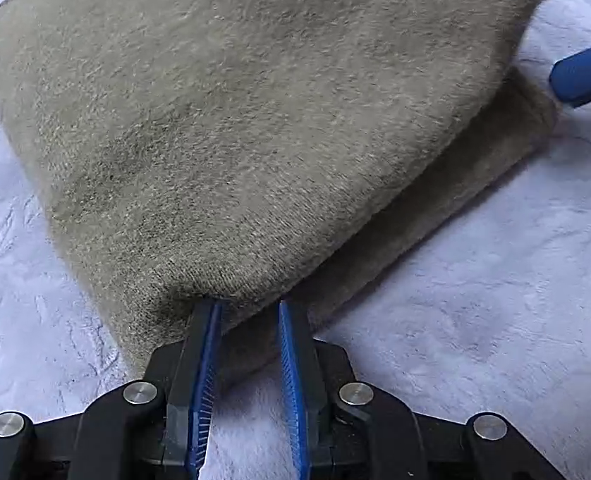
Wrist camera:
Query: Give the depth of the surface at (516,287) relative to the camera. Use m. Reply in plain English.
Result: Along the camera's viewing axis, the surface at (516,287) is 0.124m out.
Query: Which has the larger distance to the camera, the surface at (490,425) or the grey fleece garment located at (247,55)? Reply in plain English.
Result: Between the grey fleece garment located at (247,55) and the surface at (490,425), the one that lies farther from the camera is the grey fleece garment located at (247,55).
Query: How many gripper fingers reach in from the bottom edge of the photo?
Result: Two fingers
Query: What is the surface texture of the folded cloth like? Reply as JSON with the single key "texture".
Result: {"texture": "fuzzy"}
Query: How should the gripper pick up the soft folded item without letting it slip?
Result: Pinch a folded edge firmly and lift slowly
Query: Has the surface at (534,162) got more than 0.06m of space between it and the camera?
Result: Yes.
